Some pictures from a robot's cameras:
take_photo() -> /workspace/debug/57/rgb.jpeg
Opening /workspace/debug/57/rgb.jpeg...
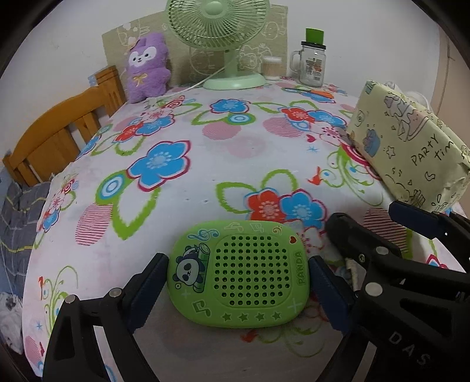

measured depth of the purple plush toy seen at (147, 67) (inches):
13
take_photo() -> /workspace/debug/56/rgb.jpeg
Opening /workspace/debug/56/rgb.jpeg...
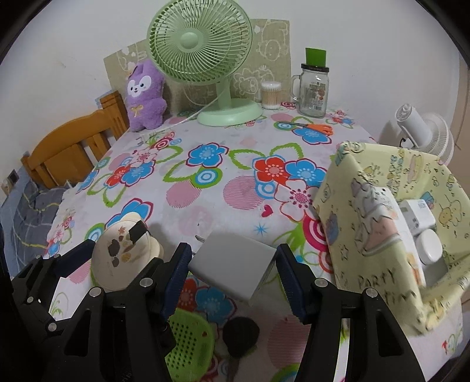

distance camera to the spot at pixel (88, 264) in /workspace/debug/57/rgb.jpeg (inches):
5
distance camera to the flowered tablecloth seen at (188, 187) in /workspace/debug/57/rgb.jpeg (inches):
6
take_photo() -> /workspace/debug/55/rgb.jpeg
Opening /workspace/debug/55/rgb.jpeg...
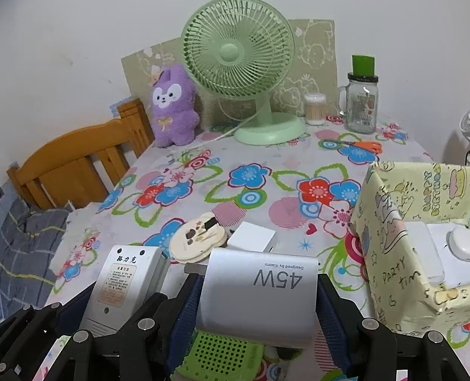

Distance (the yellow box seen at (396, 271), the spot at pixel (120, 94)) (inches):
30
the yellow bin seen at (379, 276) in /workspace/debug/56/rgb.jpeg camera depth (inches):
3
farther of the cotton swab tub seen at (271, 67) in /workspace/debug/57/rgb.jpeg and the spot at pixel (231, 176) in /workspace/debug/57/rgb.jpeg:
cotton swab tub seen at (271, 67) in /workspace/debug/57/rgb.jpeg
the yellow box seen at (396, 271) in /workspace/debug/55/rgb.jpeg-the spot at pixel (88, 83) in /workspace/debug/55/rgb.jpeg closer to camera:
yellow box seen at (396, 271) in /workspace/debug/55/rgb.jpeg
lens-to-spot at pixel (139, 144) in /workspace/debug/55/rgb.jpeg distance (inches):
26
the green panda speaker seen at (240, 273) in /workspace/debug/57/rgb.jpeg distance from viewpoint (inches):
4
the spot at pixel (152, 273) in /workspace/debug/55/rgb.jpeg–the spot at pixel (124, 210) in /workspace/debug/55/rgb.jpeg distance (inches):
12
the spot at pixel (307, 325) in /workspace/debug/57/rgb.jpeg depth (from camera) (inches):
3
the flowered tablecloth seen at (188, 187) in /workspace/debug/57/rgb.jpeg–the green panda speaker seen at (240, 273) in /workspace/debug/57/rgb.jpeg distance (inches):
4
